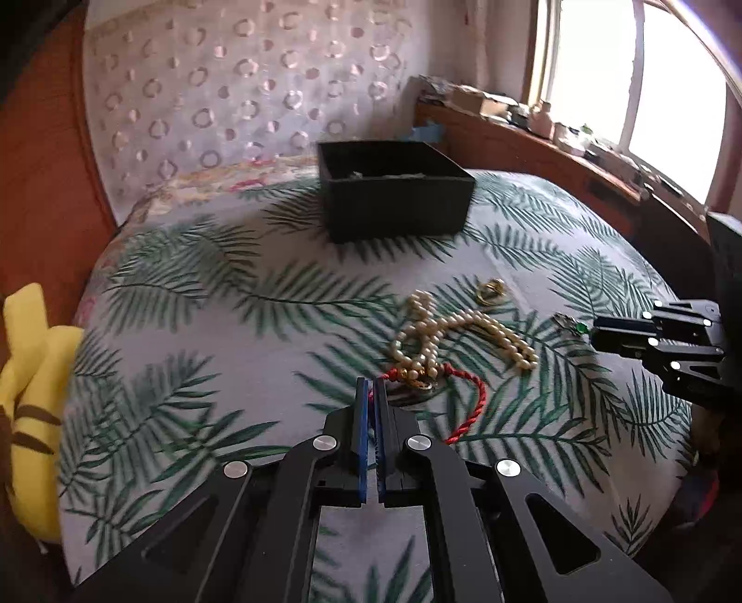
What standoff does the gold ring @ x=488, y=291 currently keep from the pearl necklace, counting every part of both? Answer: about 15 millimeters
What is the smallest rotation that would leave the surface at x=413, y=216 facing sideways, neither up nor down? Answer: about 1 degree
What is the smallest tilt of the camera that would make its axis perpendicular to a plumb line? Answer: about 46 degrees
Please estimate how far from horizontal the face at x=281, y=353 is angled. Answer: about 0 degrees
